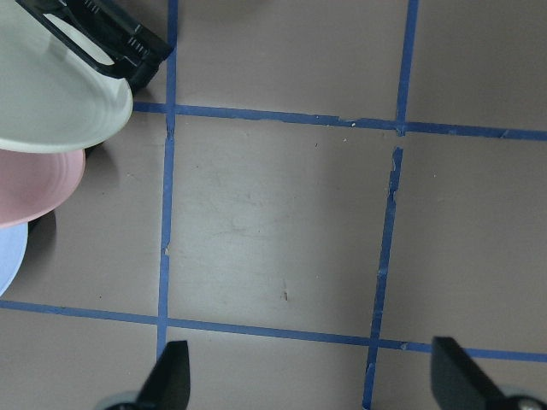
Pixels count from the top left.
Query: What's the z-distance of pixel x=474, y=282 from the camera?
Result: Close to 42.7 cm.
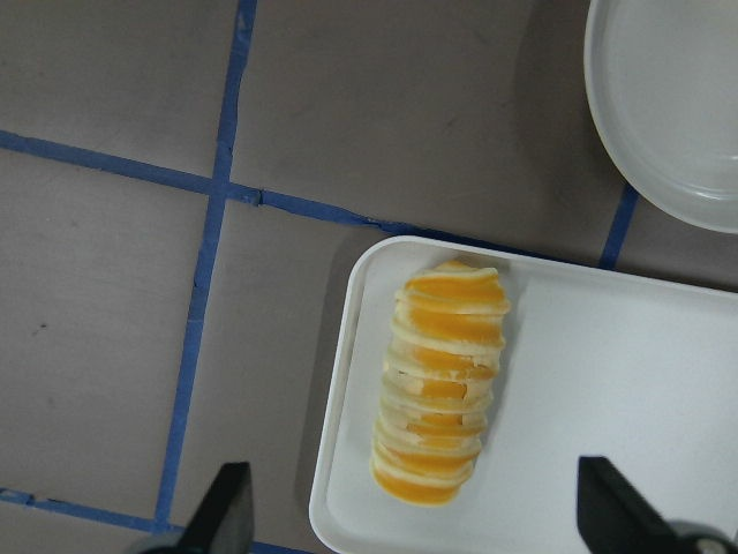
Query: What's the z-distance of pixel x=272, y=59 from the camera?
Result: Close to 29.9 cm.
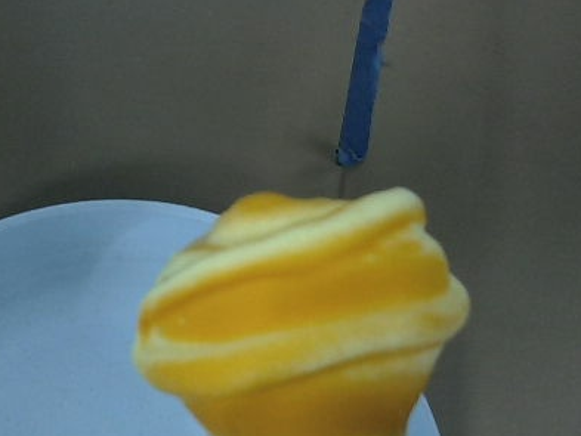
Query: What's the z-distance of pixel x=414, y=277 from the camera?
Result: Close to 13.1 cm.
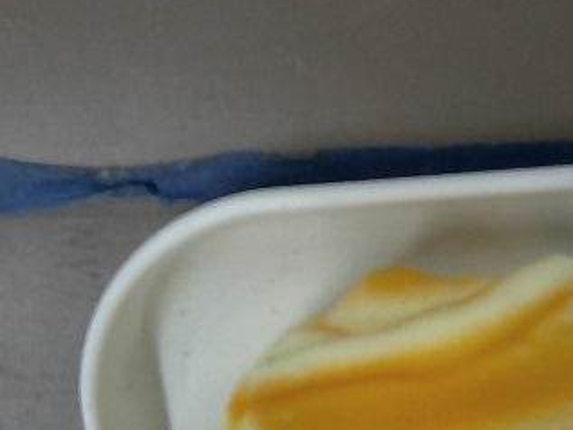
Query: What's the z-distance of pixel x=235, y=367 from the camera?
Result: Close to 14.6 cm.
